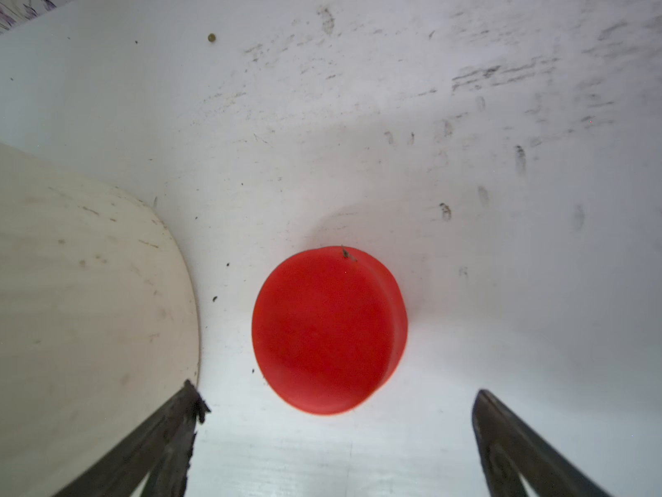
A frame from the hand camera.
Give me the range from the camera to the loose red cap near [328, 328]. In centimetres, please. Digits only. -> 11.6
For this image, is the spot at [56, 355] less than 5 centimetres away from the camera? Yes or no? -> No.
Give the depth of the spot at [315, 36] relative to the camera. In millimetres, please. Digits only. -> 169
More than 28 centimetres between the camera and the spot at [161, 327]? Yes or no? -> No.
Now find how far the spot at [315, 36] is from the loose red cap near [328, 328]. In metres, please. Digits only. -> 0.161
